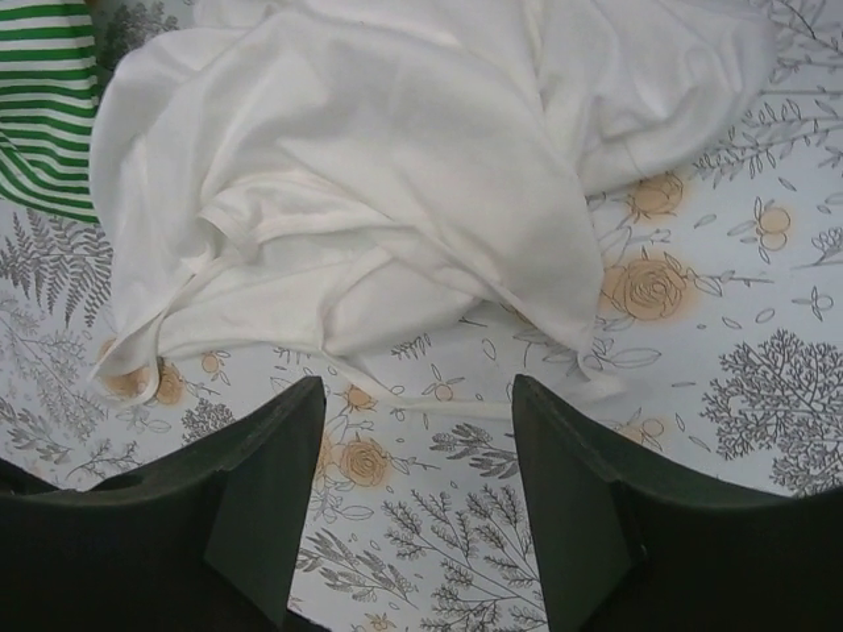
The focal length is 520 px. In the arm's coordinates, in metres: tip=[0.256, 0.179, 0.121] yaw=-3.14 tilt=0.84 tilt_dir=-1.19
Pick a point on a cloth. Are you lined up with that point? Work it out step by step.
Cloth: pixel (395, 170)
Spot straight below the gripper: (504, 339)
Gap right in the picture ≈ -0.045 m
Gap up in the picture ≈ 0.078 m
Picture right, in the arm's axes = (cos(yaw), sin(yaw)) = (cos(-3.14), sin(-3.14)) = (-1.000, -0.002)
Picture up, in the arm's axes = (-sin(yaw), cos(yaw)) = (0.002, -1.000)
Move = gap right × picture right + gap up × picture up = -0.045 × (-1.000, -0.002) + 0.078 × (0.002, -1.000) = (0.045, -0.078) m
Target = tip + move = (0.256, 0.179) + (0.045, -0.078) = (0.301, 0.101) m
Length of the move = √(0.045² + (-0.078)²) = 0.090 m
Lined up (within 0.02 m)? 0.090 ≥ 0.02, so no
